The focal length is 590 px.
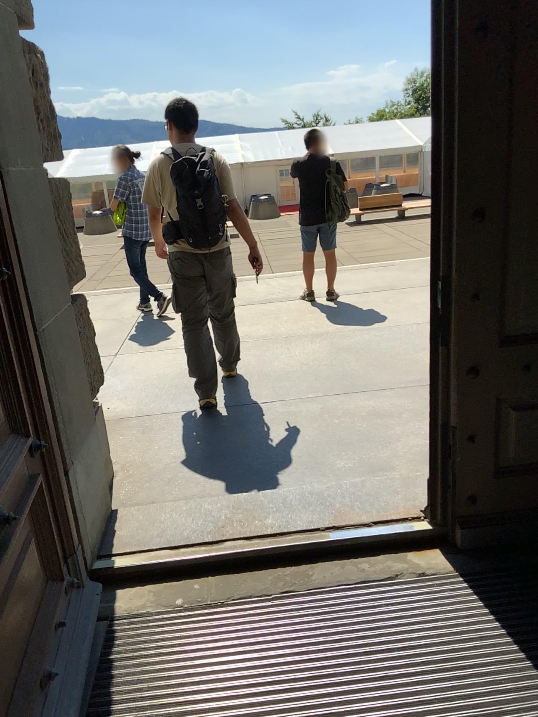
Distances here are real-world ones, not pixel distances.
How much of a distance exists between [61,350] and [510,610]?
5.73ft

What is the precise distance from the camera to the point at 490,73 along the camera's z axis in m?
1.78

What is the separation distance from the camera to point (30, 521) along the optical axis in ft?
5.51

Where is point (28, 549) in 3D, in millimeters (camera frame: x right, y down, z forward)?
(-650, 538, 1613)

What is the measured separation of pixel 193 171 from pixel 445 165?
174cm

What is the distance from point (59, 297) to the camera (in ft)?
7.09

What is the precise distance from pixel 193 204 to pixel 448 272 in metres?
1.79

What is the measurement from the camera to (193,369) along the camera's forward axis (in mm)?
3598

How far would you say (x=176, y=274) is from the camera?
3631 millimetres

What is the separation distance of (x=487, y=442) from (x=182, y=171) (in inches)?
83.5

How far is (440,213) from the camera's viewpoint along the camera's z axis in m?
1.89

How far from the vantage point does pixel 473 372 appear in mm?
2053

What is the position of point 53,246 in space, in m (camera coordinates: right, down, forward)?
(-0.79, -0.38, 2.19)

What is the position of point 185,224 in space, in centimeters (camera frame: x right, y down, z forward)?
(-47, -72, 338)

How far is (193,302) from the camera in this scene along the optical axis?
3598mm

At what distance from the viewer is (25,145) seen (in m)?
1.91

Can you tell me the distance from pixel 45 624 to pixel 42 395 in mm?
641
